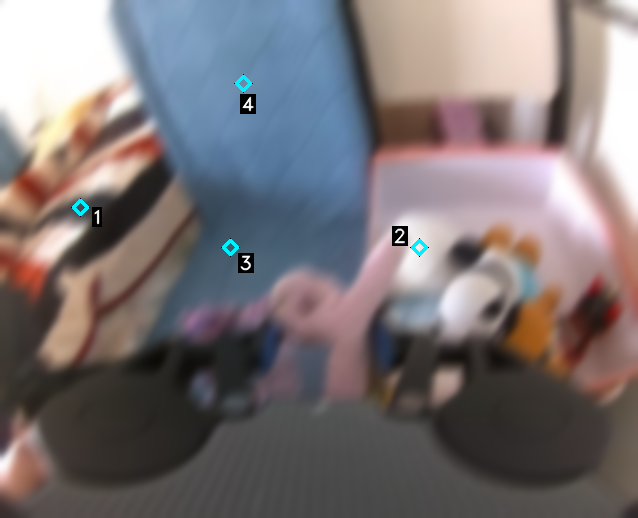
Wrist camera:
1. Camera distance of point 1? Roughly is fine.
46 cm.
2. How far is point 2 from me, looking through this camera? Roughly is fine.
27 cm.
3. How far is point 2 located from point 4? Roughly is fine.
31 cm.
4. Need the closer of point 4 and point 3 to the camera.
Point 4.
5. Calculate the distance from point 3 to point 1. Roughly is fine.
37 cm.
